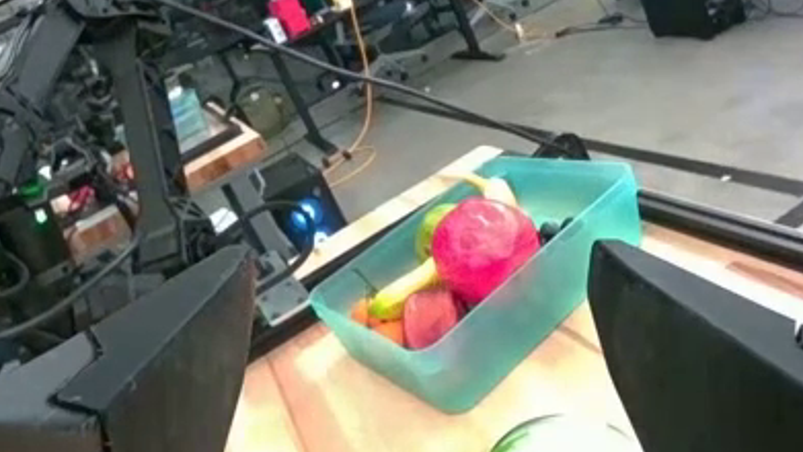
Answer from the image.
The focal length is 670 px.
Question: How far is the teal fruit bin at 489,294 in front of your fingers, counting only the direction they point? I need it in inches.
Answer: roughly 12.2 in

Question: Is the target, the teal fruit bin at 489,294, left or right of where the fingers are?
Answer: right

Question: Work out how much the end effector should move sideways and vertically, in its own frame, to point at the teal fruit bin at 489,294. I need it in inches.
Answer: right by 2.8 in; down by 7.6 in

